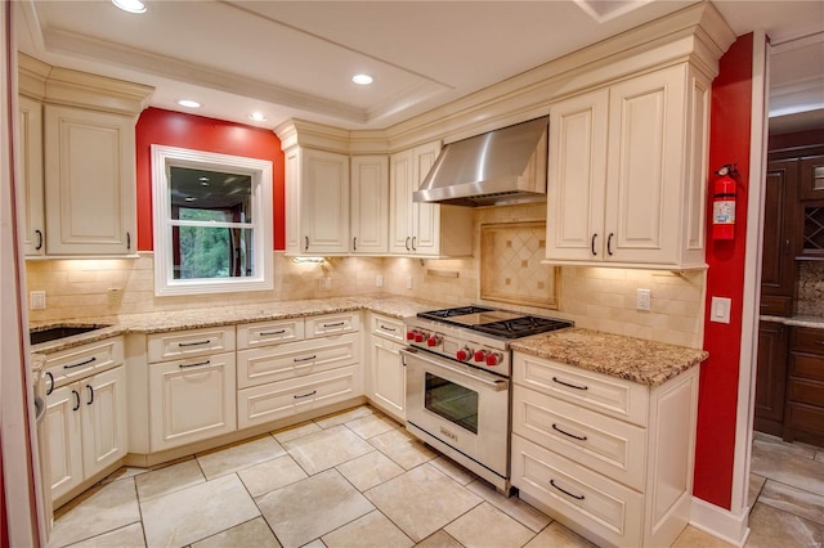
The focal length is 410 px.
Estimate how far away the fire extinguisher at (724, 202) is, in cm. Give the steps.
Edge pixels: (726, 164), (723, 241)
Actual size ≈ 39.2 cm
Apparent size = √((726 − 723)² + (241 − 164)²) = 77 px
Distance from the camera = focal length × actual size / apparent size = 410 × 39.2 / 77 = 208.7 cm
